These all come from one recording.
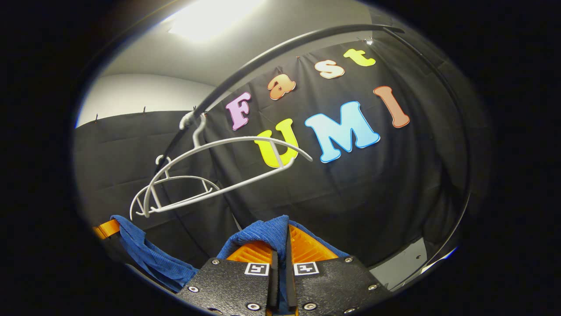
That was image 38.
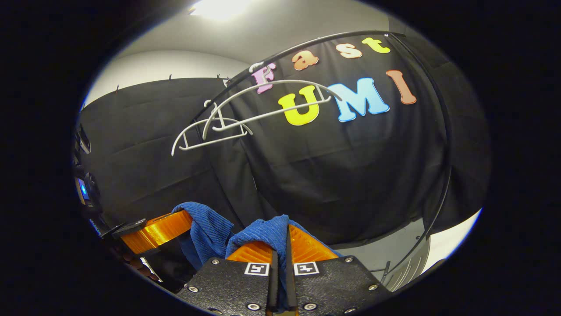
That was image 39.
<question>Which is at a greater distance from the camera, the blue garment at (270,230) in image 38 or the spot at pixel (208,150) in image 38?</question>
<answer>The spot at pixel (208,150) in image 38</answer>
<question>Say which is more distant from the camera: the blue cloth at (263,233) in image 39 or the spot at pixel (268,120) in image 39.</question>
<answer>The spot at pixel (268,120) in image 39</answer>
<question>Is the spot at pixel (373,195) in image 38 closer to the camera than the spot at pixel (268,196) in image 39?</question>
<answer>Yes</answer>
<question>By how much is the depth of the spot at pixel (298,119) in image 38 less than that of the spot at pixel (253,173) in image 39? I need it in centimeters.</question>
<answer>36.3 centimeters</answer>
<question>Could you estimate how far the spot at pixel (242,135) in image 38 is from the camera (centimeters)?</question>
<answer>100.3 centimeters</answer>
